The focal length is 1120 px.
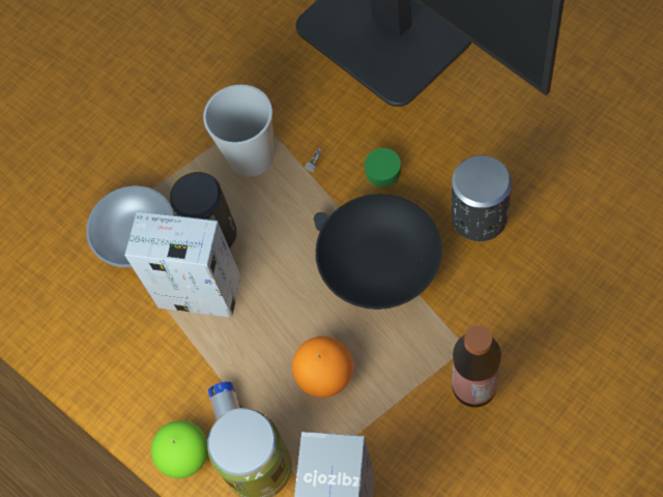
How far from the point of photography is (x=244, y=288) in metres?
1.476

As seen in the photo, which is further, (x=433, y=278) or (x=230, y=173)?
(x=230, y=173)

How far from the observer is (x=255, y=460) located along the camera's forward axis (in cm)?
124.7

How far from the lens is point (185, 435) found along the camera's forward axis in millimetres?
1339

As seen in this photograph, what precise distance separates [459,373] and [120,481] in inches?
46.61

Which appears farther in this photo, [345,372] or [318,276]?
[318,276]

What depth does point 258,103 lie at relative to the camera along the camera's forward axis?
1.489 m

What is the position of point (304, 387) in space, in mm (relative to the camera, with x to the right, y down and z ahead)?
(-33, 170, 1366)

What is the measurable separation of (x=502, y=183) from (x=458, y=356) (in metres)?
0.241

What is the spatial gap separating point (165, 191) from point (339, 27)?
13.71 inches

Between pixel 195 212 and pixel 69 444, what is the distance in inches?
42.93

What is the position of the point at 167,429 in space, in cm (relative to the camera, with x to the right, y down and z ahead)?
(-19.7, 21.7, 134.7)

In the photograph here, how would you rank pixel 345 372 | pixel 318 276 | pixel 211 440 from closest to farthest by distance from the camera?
pixel 211 440
pixel 345 372
pixel 318 276

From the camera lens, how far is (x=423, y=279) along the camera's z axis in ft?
4.722

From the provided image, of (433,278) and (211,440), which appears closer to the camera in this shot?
(211,440)

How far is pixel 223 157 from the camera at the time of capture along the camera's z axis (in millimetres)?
1561

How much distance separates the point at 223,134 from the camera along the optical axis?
4.995 feet

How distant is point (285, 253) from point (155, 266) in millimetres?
215

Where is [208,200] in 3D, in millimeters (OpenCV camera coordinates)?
(-153, -60, 1397)

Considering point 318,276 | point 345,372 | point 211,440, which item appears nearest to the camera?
point 211,440

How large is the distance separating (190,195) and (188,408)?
10.59 inches

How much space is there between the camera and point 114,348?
4.788 feet

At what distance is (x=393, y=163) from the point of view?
151.0 centimetres
